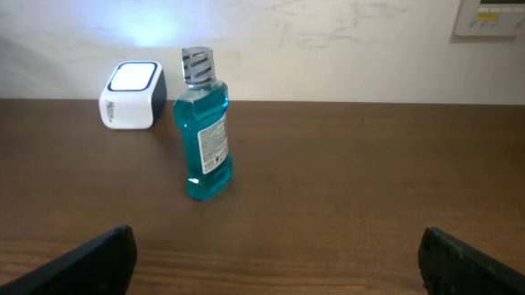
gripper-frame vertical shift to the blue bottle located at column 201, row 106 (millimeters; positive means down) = 28
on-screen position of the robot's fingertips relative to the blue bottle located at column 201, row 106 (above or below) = below
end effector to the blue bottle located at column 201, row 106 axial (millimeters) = 213
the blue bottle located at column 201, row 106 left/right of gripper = left
